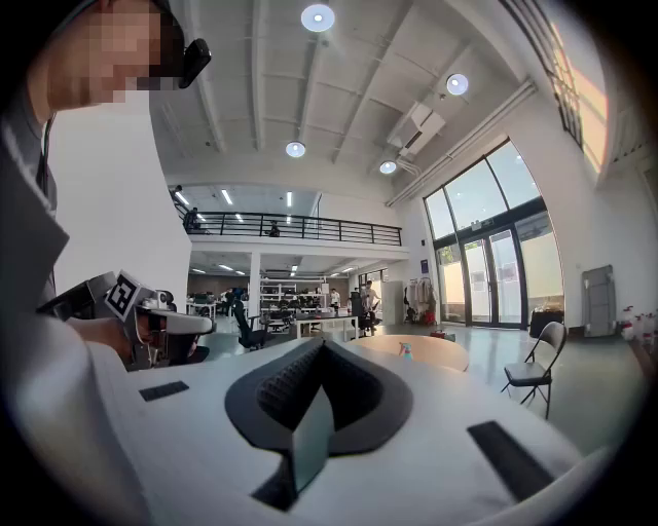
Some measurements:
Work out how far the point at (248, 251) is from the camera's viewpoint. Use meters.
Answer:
About 3.868 meters.
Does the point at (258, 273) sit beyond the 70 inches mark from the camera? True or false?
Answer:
True.
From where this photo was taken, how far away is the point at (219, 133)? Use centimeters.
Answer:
About 338.1 centimeters.
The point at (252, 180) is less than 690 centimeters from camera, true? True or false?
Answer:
True.
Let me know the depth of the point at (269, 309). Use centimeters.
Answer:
About 387.8 centimeters.
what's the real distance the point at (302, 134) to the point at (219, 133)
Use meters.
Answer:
About 2.616 meters.
